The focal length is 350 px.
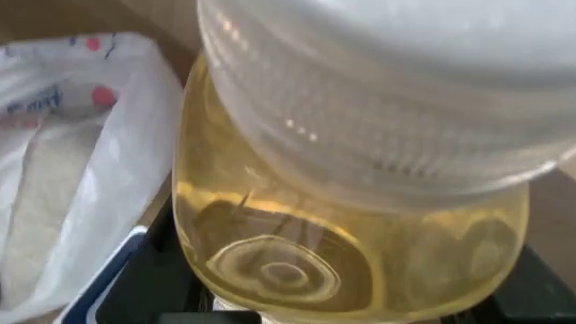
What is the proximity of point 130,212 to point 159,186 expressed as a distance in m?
0.038

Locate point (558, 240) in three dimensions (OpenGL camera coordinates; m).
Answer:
(0.311, -0.090, -0.407)

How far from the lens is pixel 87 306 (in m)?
0.256

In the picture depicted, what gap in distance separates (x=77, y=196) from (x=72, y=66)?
0.446ft

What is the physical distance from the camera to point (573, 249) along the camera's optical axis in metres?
0.405

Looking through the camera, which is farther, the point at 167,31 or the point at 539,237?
the point at 167,31

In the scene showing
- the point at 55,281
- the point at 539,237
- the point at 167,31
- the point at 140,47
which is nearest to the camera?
the point at 55,281

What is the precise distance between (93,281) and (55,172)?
146mm

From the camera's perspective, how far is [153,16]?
49.3 cm

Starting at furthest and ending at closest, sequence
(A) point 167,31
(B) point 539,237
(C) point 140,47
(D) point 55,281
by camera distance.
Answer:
(A) point 167,31 > (B) point 539,237 > (C) point 140,47 > (D) point 55,281

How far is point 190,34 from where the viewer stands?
48.2 centimetres

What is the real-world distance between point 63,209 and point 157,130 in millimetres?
118

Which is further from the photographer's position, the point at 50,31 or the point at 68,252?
the point at 50,31

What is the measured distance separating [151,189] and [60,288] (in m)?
0.105

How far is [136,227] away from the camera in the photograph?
0.292m

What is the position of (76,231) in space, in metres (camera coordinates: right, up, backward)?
(-0.187, -0.062, -0.307)

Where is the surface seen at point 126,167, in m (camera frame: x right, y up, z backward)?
(-0.148, -0.005, -0.319)

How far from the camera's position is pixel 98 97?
15.62 inches

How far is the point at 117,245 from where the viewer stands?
0.296 metres

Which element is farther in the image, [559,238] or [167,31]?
[167,31]

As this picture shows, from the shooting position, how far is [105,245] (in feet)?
0.970

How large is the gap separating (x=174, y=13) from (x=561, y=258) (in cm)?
57.4

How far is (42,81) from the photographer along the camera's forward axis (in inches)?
13.69
